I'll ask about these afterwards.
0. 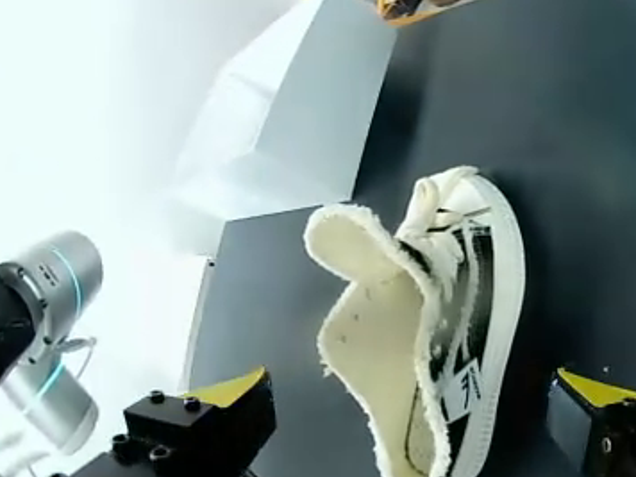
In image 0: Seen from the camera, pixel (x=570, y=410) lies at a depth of 7.8 centimetres.
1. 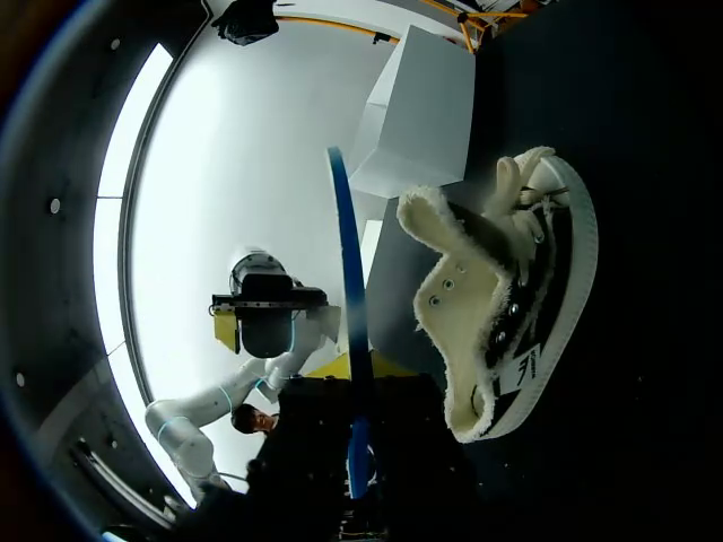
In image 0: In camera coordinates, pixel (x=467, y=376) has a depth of 21.1 centimetres.
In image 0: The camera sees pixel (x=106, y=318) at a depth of 134.3 centimetres.
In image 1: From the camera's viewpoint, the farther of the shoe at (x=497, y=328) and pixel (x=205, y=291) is pixel (x=205, y=291).
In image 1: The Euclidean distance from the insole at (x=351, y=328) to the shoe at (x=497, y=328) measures 8.0 centimetres.
